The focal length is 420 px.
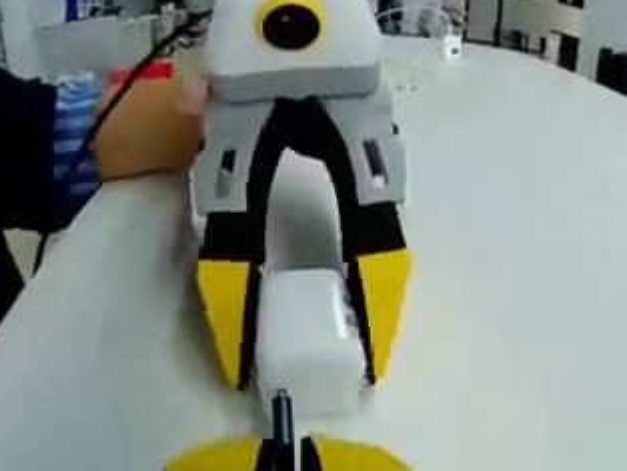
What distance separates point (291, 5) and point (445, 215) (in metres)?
0.18

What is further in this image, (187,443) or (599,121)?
(599,121)

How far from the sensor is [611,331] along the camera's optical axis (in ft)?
0.60

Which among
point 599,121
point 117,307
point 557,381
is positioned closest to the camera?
point 557,381

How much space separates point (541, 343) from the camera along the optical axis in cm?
17.8

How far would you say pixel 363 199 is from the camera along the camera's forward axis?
0.561 feet

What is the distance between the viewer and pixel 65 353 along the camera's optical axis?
0.16 m

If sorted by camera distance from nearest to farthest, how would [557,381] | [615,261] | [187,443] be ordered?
[187,443] → [557,381] → [615,261]

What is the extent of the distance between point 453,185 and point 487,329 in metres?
0.17

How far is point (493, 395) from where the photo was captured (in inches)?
6.04

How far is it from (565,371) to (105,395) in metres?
0.20

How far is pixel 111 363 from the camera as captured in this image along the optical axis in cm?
16.0

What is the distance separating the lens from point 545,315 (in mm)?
195

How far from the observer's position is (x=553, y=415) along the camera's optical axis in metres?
0.14

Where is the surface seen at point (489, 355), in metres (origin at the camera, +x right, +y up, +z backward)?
(0.080, -0.053, -0.173)

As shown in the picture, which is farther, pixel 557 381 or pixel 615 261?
pixel 615 261

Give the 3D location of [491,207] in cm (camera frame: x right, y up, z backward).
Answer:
(13.4, 2.2, -29.7)

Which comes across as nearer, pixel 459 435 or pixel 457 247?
pixel 459 435

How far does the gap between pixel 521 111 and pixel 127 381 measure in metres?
0.65

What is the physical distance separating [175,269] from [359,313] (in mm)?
111

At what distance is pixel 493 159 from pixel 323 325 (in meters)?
0.32

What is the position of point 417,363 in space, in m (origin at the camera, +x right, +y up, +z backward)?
(0.045, -0.054, -0.170)

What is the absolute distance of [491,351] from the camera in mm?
175
